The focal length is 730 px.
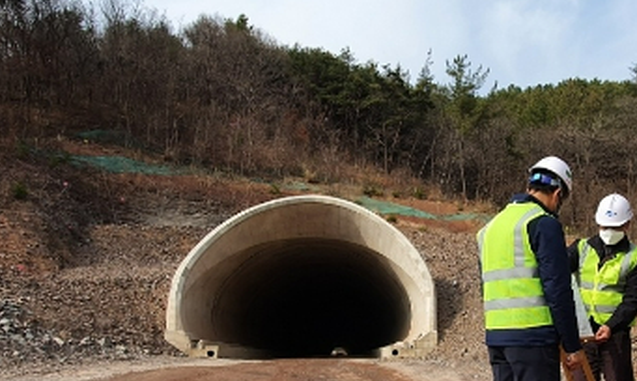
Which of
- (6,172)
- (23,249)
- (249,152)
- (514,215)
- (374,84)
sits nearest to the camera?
(514,215)

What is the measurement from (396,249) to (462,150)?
75.6ft

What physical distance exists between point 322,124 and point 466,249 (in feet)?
66.4

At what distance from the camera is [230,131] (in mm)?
37502

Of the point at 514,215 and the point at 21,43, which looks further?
the point at 21,43

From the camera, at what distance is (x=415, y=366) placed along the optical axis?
42.1ft

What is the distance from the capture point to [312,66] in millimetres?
43970

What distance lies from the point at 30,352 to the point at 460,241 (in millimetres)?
13483

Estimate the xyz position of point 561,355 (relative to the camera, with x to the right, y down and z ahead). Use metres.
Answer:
(1.26, 0.86, 3.64)

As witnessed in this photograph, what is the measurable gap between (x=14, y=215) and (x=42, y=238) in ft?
4.43

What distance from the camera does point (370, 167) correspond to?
128ft

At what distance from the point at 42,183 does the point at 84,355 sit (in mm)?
12293

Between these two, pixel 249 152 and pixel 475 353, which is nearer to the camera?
pixel 475 353

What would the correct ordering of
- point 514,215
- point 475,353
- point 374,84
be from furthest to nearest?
point 374,84
point 475,353
point 514,215

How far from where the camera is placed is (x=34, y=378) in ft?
35.6

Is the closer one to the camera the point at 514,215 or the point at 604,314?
the point at 514,215

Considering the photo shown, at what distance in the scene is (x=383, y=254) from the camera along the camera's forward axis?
17697mm

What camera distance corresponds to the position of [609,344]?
4.48m

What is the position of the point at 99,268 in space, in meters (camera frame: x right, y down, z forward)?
(-5.57, 2.05, 20.09)

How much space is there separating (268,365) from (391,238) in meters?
4.88

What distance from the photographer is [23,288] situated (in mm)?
16438

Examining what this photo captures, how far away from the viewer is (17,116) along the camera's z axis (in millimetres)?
33466

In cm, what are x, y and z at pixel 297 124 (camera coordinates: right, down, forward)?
(-97, -356, 4073)
